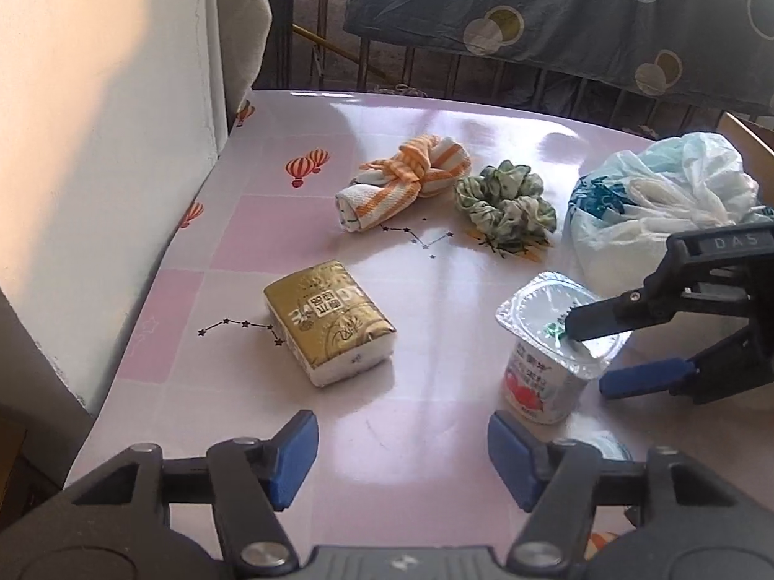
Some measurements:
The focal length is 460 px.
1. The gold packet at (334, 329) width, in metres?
around 0.06 metres
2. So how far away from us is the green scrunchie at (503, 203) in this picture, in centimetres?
around 37 centimetres
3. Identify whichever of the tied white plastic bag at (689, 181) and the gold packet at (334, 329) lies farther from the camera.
the tied white plastic bag
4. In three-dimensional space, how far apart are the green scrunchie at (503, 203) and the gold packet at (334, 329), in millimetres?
around 191 millimetres
